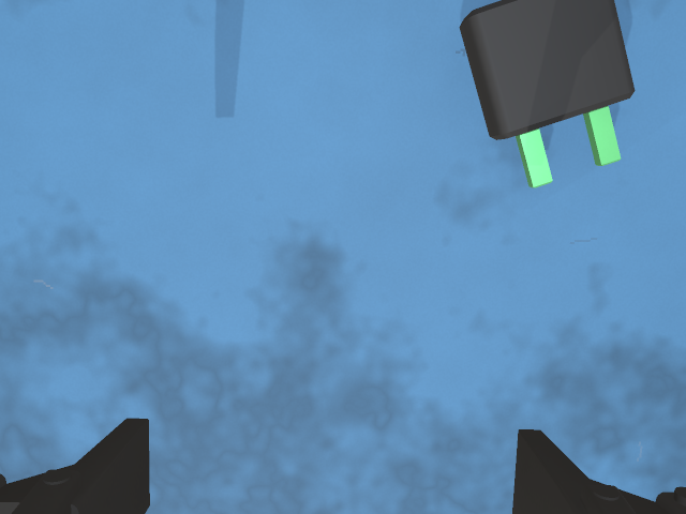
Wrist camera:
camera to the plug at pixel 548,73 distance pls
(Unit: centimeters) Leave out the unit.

16.6

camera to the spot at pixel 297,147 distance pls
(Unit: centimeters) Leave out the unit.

18.3

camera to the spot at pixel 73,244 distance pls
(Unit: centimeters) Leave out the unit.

18.6

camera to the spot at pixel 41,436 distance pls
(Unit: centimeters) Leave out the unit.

19.7

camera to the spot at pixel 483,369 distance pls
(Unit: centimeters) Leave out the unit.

19.7

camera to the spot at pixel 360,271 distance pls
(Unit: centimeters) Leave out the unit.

19.1

